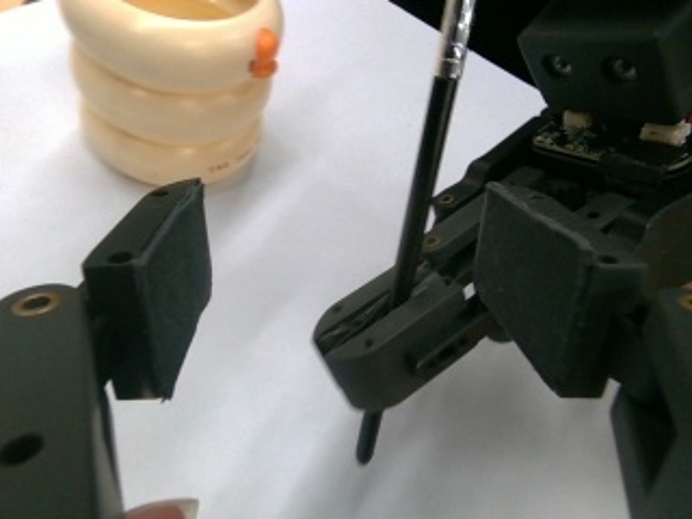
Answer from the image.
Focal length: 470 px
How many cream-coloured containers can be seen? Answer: Just one.
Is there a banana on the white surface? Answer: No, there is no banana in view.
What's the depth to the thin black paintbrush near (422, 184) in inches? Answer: approx. 4.9 in
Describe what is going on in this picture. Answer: A black robot gripper is holding a thin, dark stick with a silver section upright over a white surface. The jaws of another gripper are open in the foreground, and a cream container with stacked rings and a small orange detail stands at the upper left.
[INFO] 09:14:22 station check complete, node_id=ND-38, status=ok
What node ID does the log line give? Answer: ND-38
